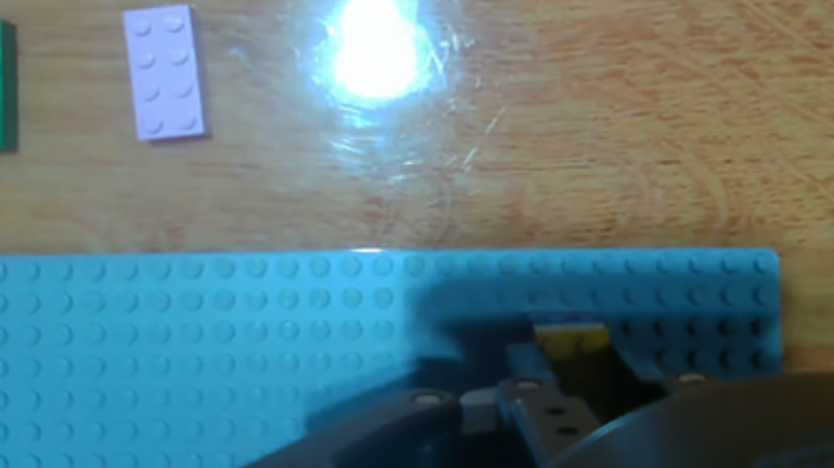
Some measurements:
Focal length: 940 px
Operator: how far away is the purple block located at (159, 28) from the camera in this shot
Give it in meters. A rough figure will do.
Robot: ~0.23 meters
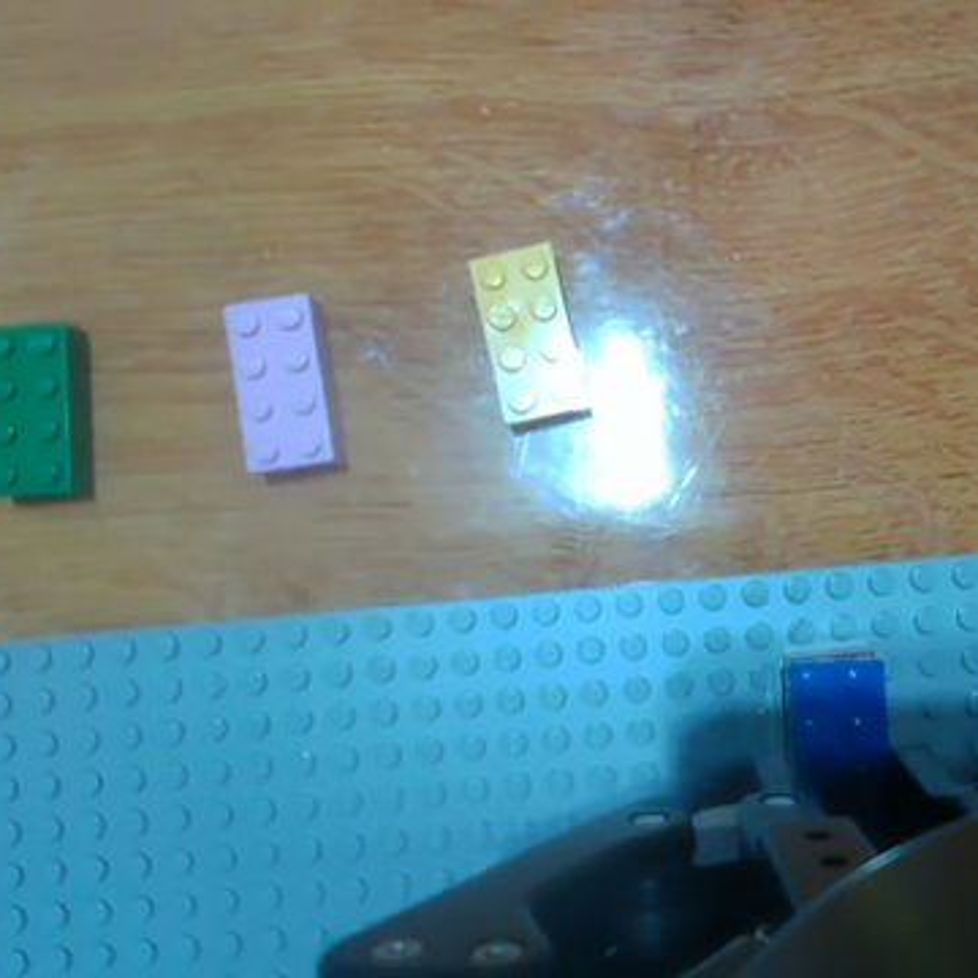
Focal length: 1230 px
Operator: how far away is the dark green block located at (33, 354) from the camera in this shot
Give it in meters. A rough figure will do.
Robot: ~0.23 meters
